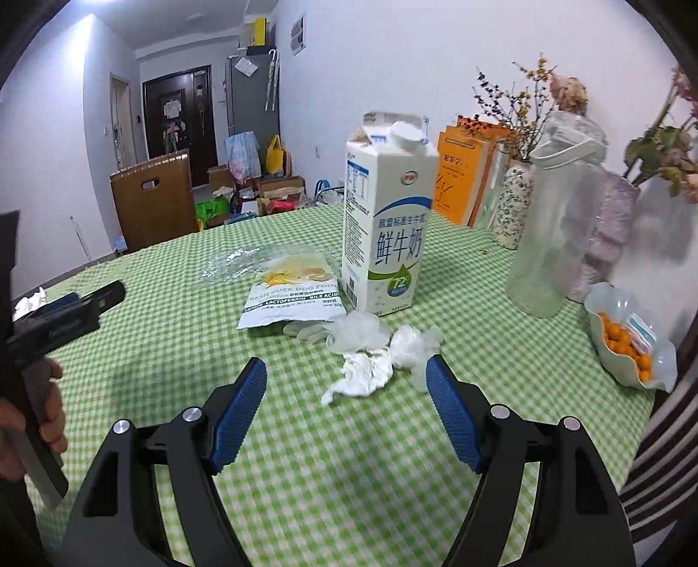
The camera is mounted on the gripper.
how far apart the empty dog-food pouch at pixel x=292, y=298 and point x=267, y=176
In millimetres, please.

They're about 2393mm apart.

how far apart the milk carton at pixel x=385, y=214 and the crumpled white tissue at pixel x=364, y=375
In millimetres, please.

They're about 153mm apart.

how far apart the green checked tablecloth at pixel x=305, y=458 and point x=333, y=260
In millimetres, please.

They're about 316mm apart.

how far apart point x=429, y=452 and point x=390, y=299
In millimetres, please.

They're about 183mm apart.

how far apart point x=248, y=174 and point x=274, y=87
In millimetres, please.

They're about 1041mm apart.

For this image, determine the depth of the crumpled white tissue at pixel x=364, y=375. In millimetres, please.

246mm.

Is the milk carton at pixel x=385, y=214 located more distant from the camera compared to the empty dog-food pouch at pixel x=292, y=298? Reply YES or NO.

NO

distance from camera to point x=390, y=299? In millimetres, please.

The camera is 323mm from point x=390, y=299.

